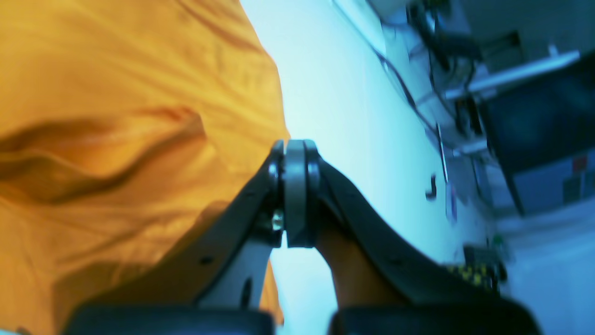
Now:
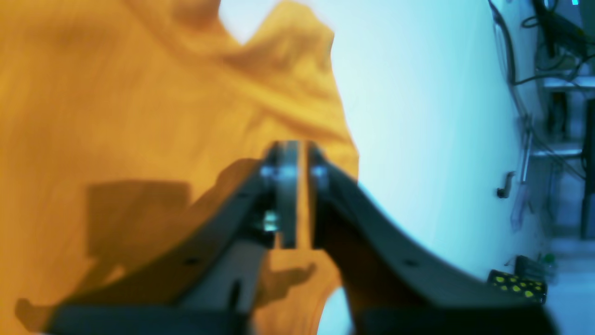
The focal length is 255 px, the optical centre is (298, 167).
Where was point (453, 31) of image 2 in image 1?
[346, 76]
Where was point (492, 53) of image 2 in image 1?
[387, 85]
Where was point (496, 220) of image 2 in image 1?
[433, 219]
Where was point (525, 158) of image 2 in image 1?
[443, 161]
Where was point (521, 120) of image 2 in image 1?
[430, 130]
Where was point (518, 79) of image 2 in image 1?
[415, 102]
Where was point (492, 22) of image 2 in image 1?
[379, 61]
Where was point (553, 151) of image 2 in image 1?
[464, 150]
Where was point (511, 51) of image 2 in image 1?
[403, 79]
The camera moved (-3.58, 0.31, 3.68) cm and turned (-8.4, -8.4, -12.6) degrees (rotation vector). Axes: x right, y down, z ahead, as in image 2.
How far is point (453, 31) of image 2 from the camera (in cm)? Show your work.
In image 1: (346, 76)
Lens distortion: small
Corrected for the turn = (346, 76) rotated by (8.4, 8.4, 12.6) degrees = (416, 45)
Shift in x = 416 - 453 = -37 px
Pixels from centre = 416 - 298 = 118 px
Depth = (focal length * move right - pixels from centre * move ahead) / shift = (255 * (-3.58) - 118 * 3.68) / (-37) = (-912.9 - 434.24) / (-37) = -1347.14 / (-37) = 36.4 cm
